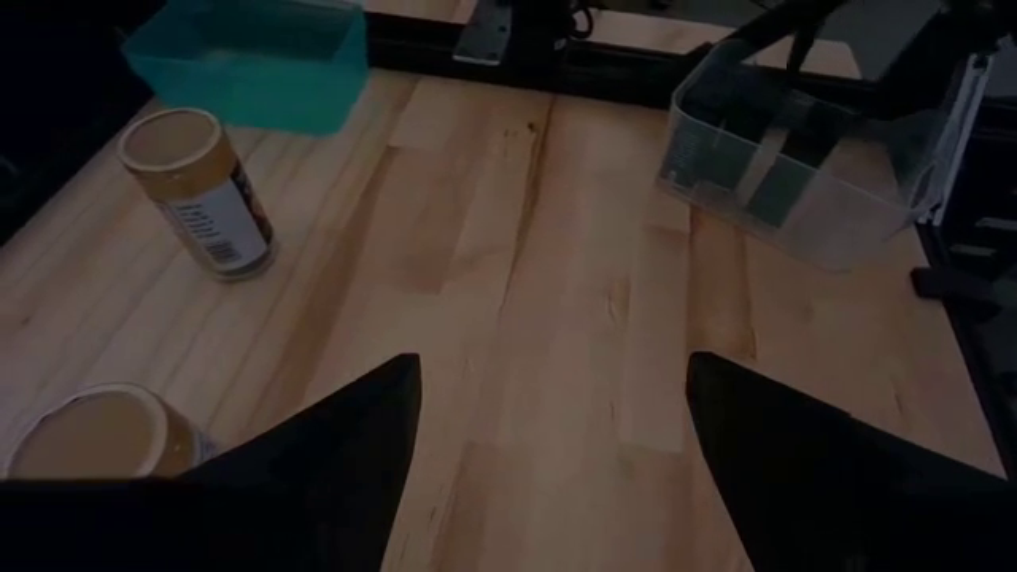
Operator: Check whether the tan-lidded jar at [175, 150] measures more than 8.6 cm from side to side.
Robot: No.
